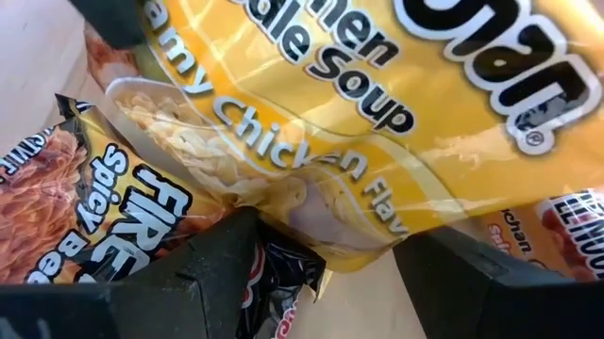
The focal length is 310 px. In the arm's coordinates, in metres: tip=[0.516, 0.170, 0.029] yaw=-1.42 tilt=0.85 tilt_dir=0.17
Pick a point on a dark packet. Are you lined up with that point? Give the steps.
Dark packet: at (282, 273)
Where the gripper would land, going straight down: (329, 221)
Error right in the image ≈ -0.016 m
Error up in the image ≈ -0.018 m
Image right, in the arm's axes = (cos(yaw), sin(yaw)) = (cos(-1.42), sin(-1.42)) = (0.150, -0.989)
Image up, in the arm's axes = (-sin(yaw), cos(yaw)) = (0.989, 0.150)
Move = error right × image right + error up × image up = -0.016 × (0.150, -0.989) + (-0.018) × (0.989, 0.150) = (-0.020, 0.013) m
New position = tip + move = (0.516, 0.170) + (-0.020, 0.013) = (0.496, 0.183) m
Length of the move = √((-0.020)² + 0.013²) = 0.024 m
Lined up (within 0.02 m)? 0.024 ≥ 0.02, so no
